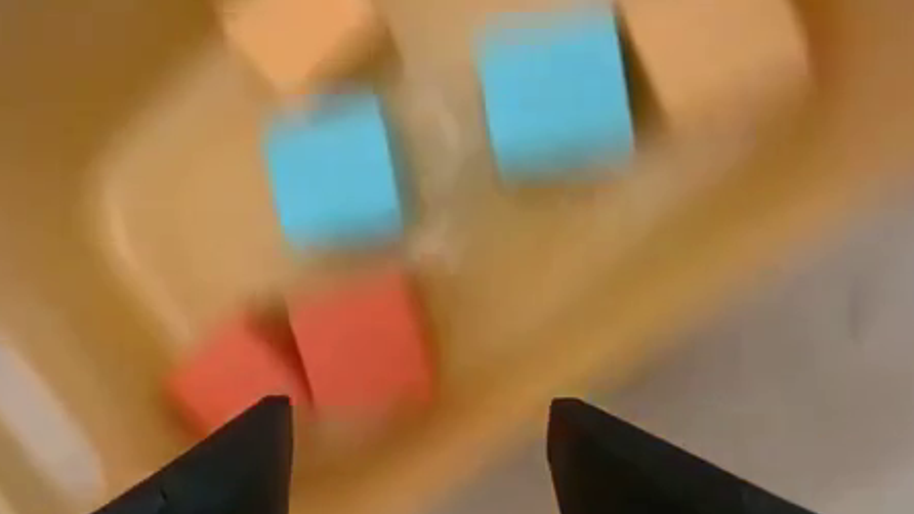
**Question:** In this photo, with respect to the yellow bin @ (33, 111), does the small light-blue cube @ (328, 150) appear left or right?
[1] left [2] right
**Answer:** [2]

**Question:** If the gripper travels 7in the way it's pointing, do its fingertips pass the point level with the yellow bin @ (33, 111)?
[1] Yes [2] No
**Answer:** [1]

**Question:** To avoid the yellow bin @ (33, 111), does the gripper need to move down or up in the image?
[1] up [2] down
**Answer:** [2]

